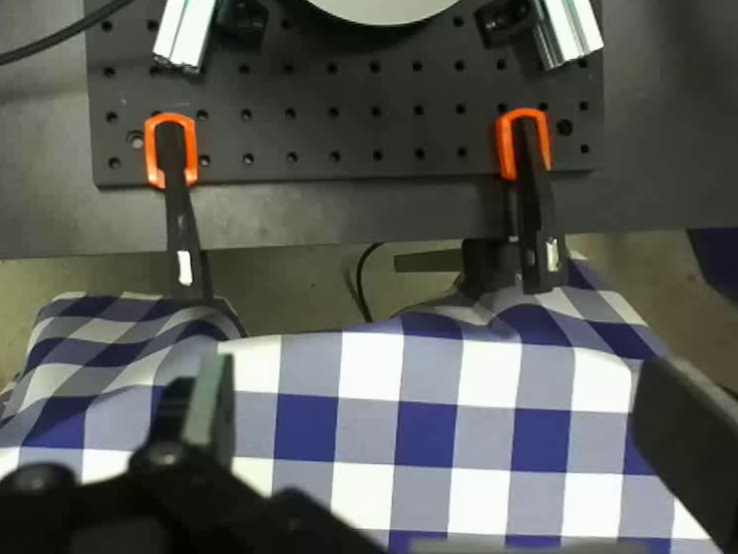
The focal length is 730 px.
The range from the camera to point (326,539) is 8.9 centimetres.
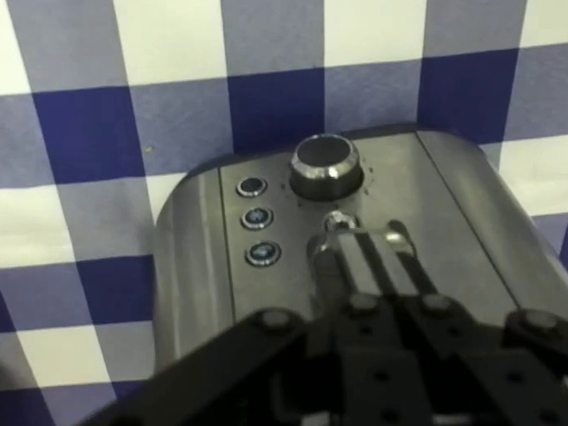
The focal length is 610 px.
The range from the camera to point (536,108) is 26.9 centimetres.
